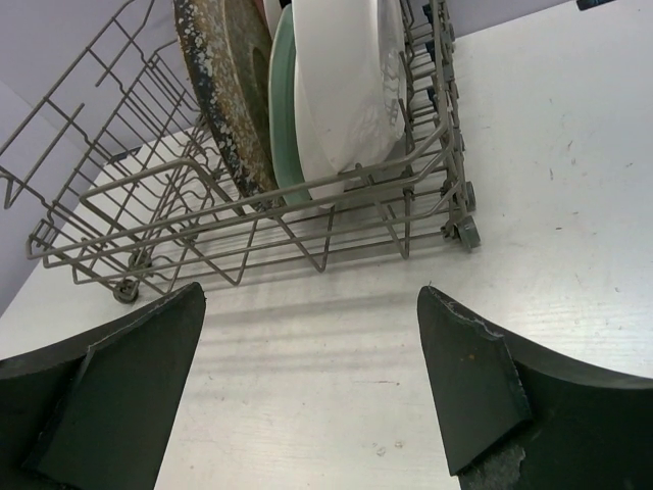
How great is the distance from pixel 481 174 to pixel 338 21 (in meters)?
0.276

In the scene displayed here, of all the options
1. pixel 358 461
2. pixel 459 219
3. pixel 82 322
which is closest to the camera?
pixel 358 461

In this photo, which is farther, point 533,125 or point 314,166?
point 533,125

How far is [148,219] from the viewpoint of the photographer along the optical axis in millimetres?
697

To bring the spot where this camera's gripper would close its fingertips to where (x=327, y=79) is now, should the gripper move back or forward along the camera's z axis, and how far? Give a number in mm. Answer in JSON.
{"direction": "forward", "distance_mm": 78}

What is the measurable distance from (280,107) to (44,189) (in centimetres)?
79.7

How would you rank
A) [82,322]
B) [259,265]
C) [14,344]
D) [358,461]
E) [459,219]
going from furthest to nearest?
1. [14,344]
2. [82,322]
3. [259,265]
4. [459,219]
5. [358,461]

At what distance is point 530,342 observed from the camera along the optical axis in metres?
0.092

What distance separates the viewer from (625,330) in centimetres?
29.0

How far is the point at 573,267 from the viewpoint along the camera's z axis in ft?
1.092

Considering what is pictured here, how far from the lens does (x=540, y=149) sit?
420mm

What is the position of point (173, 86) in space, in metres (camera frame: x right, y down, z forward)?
(-0.299, -0.322, 0.775)

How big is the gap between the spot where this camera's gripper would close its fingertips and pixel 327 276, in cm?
29.5

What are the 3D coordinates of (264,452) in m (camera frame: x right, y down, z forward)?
(-0.056, 0.180, 0.354)

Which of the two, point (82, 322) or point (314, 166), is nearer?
point (314, 166)

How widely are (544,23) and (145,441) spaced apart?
0.665m

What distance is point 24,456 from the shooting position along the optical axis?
65 millimetres

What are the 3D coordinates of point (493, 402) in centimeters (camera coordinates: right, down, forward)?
(3.5, 3.2, 8.4)

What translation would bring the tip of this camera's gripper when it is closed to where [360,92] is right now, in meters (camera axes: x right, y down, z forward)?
(0.027, -0.113, 0.093)

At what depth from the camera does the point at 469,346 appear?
3.84 inches

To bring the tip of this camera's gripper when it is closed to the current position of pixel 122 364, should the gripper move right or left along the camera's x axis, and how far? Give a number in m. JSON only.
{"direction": "left", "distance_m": 0.041}

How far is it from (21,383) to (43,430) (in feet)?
0.034

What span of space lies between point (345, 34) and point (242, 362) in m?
0.330

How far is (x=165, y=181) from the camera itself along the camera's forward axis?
2.495ft

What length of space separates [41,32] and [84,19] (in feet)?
0.334

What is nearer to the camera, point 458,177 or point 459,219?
point 458,177

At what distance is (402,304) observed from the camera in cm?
38.3
